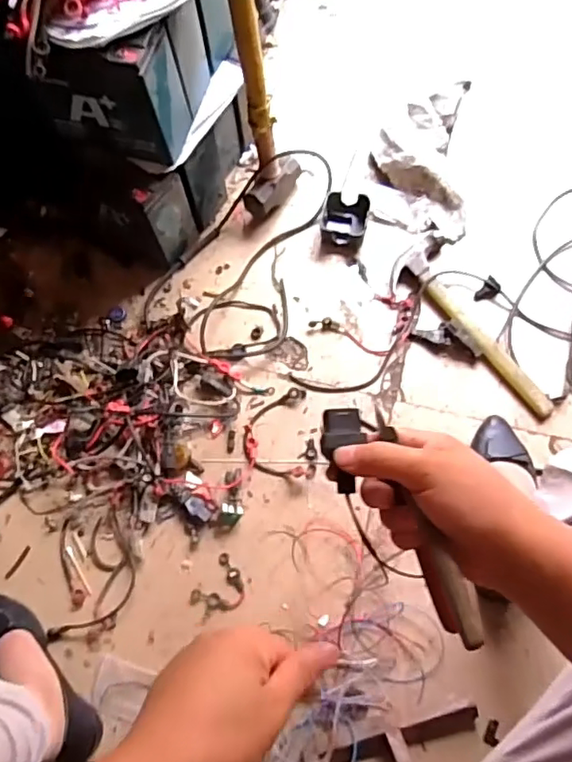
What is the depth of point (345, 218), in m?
0.927
